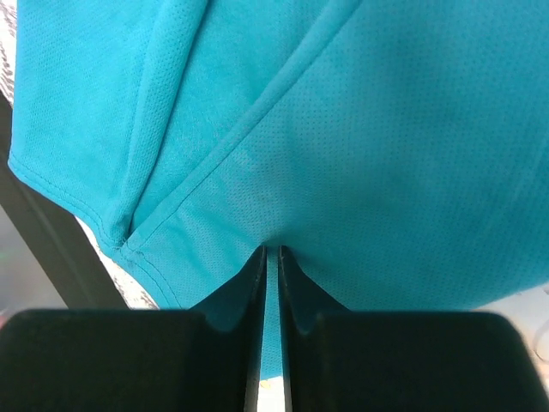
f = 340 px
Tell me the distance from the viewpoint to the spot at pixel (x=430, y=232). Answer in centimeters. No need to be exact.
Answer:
It's roughly 11 centimeters from the lens.
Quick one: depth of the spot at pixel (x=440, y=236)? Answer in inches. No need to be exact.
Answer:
Estimated at 4 inches.
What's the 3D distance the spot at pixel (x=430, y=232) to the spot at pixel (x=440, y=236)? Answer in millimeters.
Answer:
It comes to 4 millimeters.
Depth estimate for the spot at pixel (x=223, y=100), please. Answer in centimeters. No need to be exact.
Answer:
The spot at pixel (x=223, y=100) sits about 13 centimeters away.
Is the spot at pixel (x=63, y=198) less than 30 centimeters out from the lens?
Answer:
Yes
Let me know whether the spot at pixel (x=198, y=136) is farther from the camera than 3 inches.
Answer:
Yes
